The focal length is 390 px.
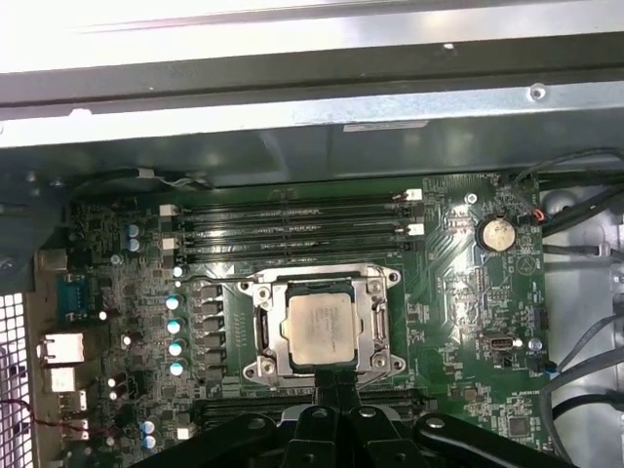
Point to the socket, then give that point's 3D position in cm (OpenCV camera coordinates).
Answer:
(322,283), at (0.8, 2.8, 24.1)

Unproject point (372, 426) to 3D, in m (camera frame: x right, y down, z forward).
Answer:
(0.017, 0.052, 0.106)

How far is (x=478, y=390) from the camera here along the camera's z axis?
244mm

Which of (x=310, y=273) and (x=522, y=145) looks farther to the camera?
(x=310, y=273)

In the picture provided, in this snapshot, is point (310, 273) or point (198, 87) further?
point (310, 273)

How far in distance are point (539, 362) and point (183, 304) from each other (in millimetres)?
224

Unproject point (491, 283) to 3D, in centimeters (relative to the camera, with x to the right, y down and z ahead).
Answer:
(11.5, 2.8, 24.3)

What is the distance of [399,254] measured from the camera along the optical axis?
244 mm

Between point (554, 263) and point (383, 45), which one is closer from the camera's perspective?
point (383, 45)

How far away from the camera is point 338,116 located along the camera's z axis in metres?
0.097

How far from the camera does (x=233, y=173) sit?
0.738ft

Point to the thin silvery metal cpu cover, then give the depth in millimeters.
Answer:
(265, 332), 241 millimeters

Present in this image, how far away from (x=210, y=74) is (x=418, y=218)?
17.1 cm

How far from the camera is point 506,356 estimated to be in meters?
0.237

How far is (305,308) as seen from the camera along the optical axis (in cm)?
23.7

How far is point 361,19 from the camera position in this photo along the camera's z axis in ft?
0.315

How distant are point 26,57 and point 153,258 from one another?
0.163 m

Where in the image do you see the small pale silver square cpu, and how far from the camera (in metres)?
[322, 327], 0.237 metres

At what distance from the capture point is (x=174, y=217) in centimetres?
23.5

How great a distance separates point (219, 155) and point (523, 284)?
19.9 centimetres
